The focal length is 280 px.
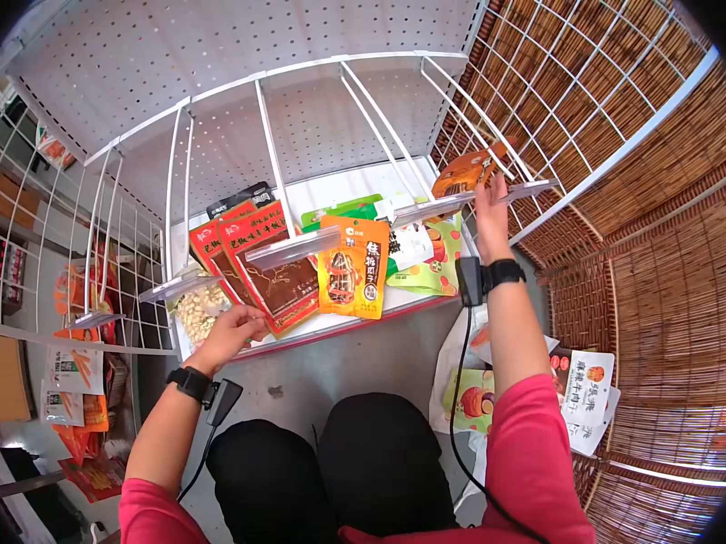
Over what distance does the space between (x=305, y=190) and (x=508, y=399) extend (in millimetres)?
571

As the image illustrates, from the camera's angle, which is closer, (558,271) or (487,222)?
(487,222)

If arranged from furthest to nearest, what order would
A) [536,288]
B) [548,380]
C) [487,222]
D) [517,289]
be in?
[536,288]
[487,222]
[517,289]
[548,380]

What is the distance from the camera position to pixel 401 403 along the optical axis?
372mm

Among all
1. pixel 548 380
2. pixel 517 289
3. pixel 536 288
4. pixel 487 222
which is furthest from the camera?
pixel 536 288

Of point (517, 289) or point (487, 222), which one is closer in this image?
point (517, 289)

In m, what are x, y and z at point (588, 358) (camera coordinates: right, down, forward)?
(0.532, 0.199, 0.472)

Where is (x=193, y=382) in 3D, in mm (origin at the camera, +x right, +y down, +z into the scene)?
(-213, 139, 284)

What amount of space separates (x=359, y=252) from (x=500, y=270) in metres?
0.268

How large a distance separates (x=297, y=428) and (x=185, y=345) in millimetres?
357

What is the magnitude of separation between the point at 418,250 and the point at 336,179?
10.21 inches

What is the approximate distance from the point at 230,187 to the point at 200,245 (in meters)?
0.162

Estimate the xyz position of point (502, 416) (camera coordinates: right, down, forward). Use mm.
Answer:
(155, 158, 248)

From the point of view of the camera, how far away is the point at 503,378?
294 millimetres

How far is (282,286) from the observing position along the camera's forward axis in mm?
514

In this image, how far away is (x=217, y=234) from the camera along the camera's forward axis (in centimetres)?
49.1

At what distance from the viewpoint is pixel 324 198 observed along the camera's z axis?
0.612m

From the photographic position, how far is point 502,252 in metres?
0.361

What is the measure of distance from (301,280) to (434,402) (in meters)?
0.459

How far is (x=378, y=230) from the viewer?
55.0 cm

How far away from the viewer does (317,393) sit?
658 mm

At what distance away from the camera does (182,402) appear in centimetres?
25.8
